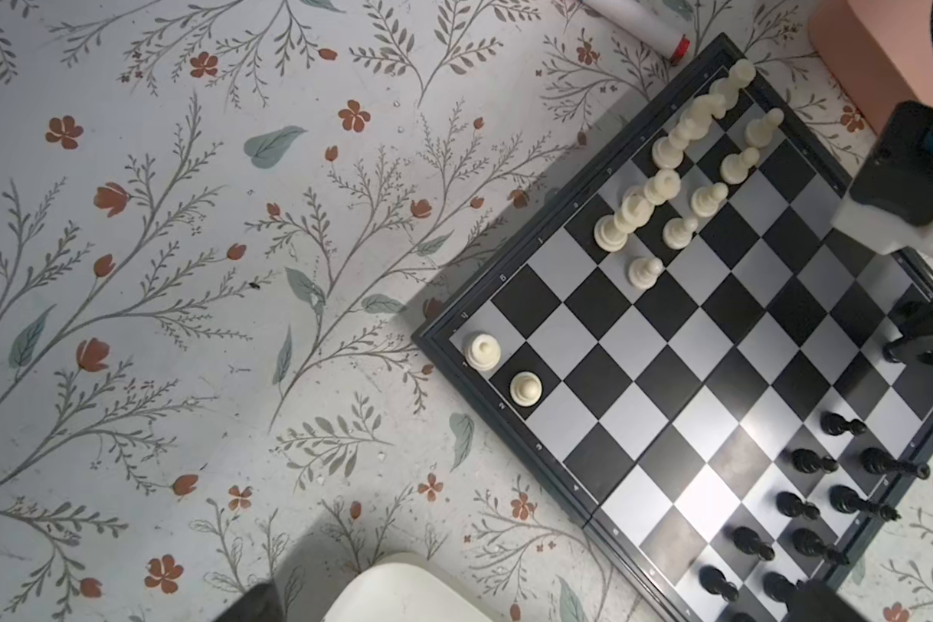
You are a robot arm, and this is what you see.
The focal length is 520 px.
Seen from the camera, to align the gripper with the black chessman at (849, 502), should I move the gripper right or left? right
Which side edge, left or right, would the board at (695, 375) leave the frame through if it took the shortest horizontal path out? right
